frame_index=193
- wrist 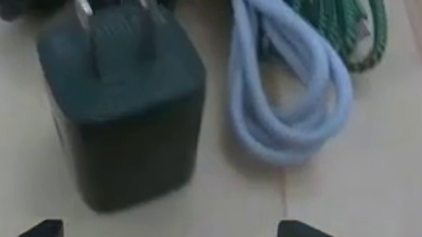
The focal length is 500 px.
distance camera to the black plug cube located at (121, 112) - 9.8cm
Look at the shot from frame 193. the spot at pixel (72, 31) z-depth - 11.0cm
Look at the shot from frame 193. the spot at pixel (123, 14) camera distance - 11.2cm
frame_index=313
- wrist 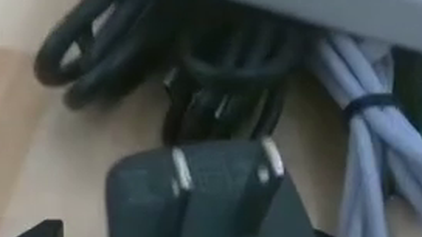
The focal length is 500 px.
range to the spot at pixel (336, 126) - 14.8cm
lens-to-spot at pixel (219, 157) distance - 8.7cm
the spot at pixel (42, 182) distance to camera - 12.3cm
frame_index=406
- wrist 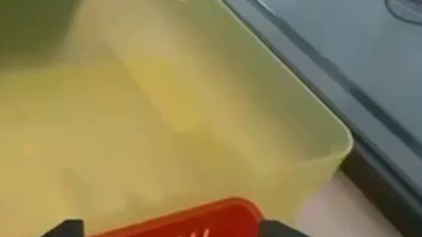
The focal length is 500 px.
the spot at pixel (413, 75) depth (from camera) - 229.7cm
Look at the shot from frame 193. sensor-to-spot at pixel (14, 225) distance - 12.0cm
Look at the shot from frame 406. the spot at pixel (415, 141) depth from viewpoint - 193.3cm
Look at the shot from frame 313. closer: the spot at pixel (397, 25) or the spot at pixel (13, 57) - the spot at pixel (397, 25)
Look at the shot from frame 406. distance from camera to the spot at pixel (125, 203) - 27.4cm
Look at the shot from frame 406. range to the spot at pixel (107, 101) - 33.4cm
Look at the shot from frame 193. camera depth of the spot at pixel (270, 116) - 13.7cm
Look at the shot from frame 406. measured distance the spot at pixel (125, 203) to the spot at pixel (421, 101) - 206.6cm
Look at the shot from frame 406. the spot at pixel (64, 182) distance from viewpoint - 27.3cm
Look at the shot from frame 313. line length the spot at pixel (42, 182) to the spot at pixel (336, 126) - 8.2cm
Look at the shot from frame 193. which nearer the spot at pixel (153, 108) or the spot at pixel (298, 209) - the spot at pixel (153, 108)
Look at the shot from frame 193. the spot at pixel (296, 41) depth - 14.0cm
